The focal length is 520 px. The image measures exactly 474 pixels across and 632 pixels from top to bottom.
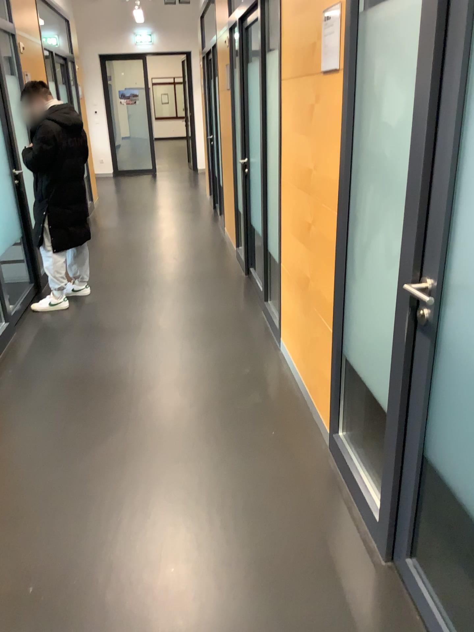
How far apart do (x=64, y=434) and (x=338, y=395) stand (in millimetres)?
1326

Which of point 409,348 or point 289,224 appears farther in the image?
point 289,224

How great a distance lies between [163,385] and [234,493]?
0.97 meters

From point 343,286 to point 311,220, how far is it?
381 millimetres

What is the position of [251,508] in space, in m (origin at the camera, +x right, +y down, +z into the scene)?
(0.06, 0.78, 2.05)

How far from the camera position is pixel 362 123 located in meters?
1.82

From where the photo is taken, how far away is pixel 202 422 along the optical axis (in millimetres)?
2605

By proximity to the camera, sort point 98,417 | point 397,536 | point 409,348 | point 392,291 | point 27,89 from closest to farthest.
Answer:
point 409,348 < point 392,291 < point 397,536 < point 98,417 < point 27,89

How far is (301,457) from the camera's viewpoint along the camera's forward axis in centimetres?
233

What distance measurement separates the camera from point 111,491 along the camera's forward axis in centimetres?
216

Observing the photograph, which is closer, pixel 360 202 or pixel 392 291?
pixel 392 291

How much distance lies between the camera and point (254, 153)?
4062 mm

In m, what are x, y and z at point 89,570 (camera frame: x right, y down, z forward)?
(-0.50, 0.90, 1.80)

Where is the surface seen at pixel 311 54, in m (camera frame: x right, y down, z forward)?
(0.31, -1.05, 2.15)

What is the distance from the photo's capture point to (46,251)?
4.12 m

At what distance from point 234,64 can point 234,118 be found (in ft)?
1.41

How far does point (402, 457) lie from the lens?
162 centimetres

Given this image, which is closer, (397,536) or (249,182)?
(397,536)

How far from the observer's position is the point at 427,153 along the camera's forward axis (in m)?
1.31

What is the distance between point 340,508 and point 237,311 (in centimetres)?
210

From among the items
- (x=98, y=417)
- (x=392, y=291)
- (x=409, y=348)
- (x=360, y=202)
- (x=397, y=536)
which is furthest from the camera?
(x=98, y=417)

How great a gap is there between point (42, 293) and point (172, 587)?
316 centimetres

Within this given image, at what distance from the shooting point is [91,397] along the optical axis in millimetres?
2865
